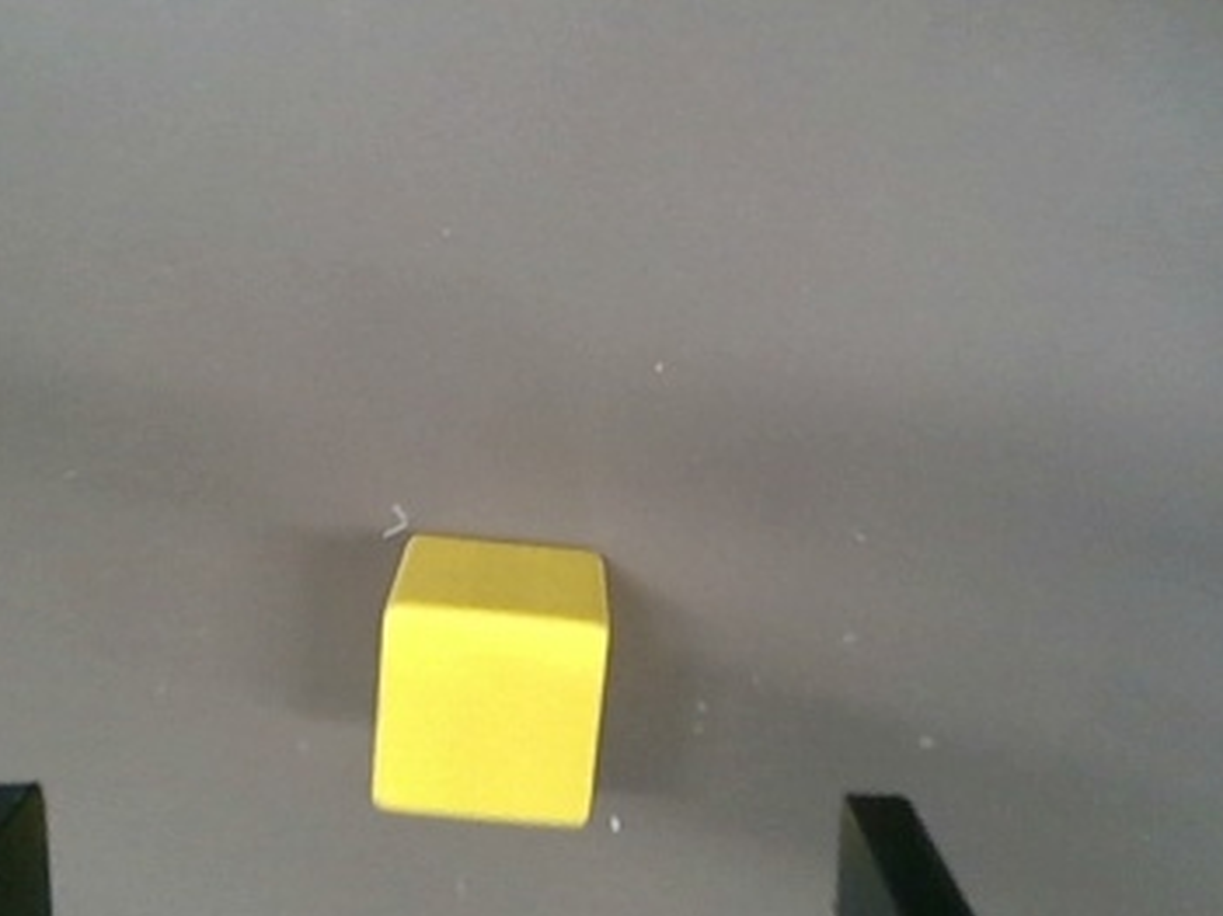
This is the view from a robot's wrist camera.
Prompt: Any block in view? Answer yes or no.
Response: yes

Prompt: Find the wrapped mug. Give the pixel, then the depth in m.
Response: not visible

